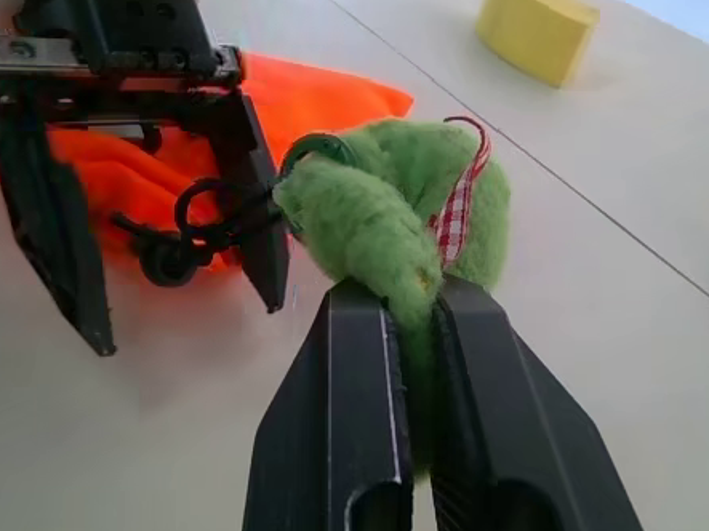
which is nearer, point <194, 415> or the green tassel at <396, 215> The green tassel at <396, 215> is nearer.
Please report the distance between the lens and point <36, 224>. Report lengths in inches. Approximately 6.3 in.
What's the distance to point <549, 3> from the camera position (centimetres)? Roughly 43.0 cm from the viewpoint.
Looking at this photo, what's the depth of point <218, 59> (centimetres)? Its depth is about 19.7 cm.
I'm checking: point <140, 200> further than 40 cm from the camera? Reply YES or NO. NO
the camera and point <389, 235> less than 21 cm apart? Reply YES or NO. YES
